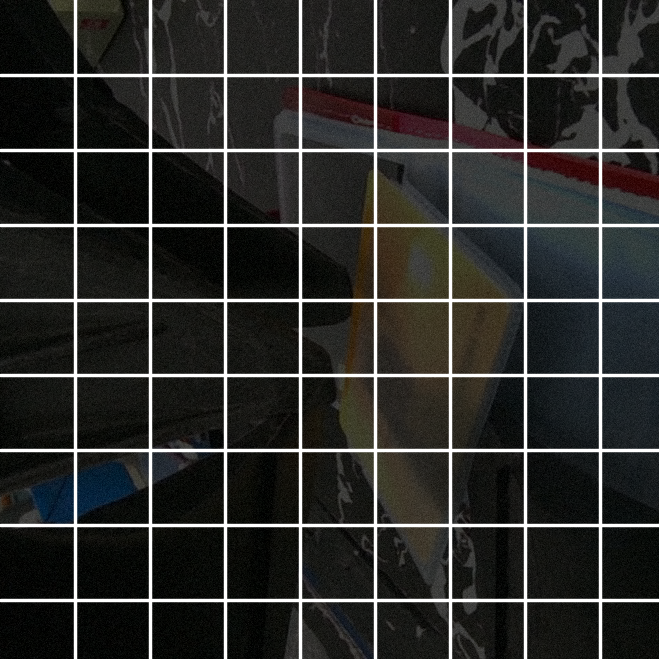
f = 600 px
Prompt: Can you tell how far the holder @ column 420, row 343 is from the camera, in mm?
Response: 136 millimetres

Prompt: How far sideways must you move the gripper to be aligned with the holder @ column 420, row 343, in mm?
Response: 8 millimetres right

